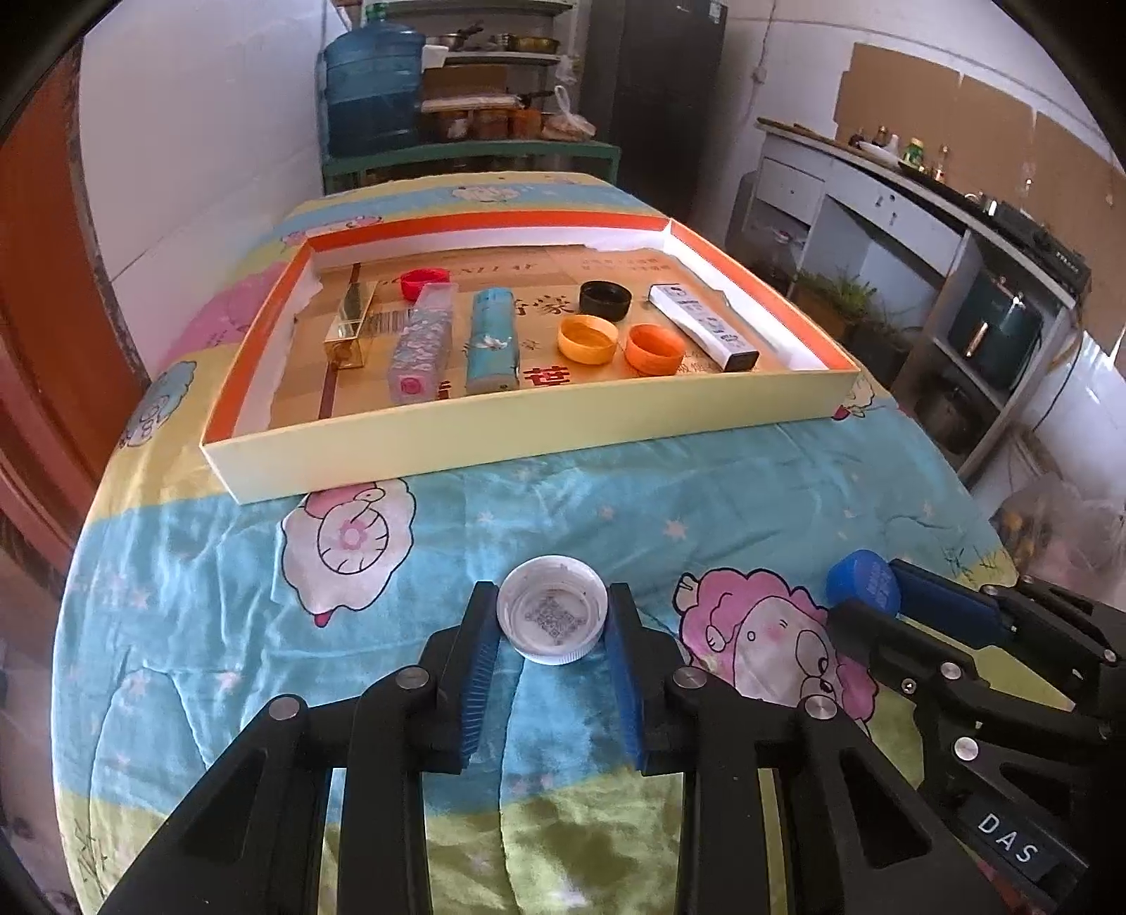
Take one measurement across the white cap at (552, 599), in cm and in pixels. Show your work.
Physical span ≈ 3.1 cm
Edges: (541, 663), (561, 556)
Span in the image = √((561 − 541)² + (663 − 556)²) = 109 px
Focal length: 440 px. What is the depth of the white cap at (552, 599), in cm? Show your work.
Distance from the camera = focal length × physical span / span in the image = 440 × 3.1 / 109 = 12.5 cm
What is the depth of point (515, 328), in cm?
20.9
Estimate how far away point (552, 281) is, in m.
0.264
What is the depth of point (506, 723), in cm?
10.5
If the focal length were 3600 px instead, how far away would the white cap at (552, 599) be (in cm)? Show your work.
Distance from the camera = focal length × physical span / span in the image = 3600 × 3.1 / 109 = 102.4 cm
